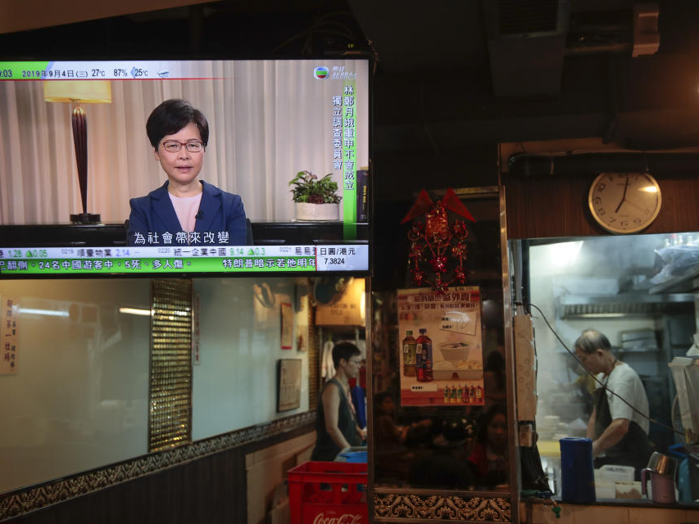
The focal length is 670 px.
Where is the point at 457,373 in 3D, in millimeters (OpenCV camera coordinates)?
(609, 630, 3778)

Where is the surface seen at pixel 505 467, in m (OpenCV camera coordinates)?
(0.85, 1.12, 3.67)

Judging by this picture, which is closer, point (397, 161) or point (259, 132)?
point (259, 132)

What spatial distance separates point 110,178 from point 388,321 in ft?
5.63

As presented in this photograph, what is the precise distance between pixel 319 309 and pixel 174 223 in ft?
18.0

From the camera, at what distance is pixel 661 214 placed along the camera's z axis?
3.93 metres

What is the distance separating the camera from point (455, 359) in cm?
380

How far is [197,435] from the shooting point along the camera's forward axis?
17.7 feet

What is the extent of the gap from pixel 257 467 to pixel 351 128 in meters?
4.26

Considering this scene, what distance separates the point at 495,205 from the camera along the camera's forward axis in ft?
12.7

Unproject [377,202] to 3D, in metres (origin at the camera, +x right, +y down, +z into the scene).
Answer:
(0.17, -0.36, 4.05)

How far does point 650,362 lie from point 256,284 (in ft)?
12.7

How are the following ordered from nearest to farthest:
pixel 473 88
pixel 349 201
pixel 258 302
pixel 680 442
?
pixel 349 201
pixel 473 88
pixel 680 442
pixel 258 302

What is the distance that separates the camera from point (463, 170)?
396 centimetres

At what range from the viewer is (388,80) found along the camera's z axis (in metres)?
3.85

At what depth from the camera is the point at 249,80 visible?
312cm

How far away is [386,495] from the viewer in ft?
12.5

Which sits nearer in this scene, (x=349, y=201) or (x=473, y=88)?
(x=349, y=201)

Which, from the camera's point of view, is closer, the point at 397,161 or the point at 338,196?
the point at 338,196

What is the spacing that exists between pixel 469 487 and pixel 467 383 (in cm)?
57

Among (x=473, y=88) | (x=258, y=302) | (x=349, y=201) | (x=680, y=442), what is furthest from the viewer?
(x=258, y=302)

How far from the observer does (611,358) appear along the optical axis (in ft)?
17.6

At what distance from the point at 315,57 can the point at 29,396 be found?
2.45 meters
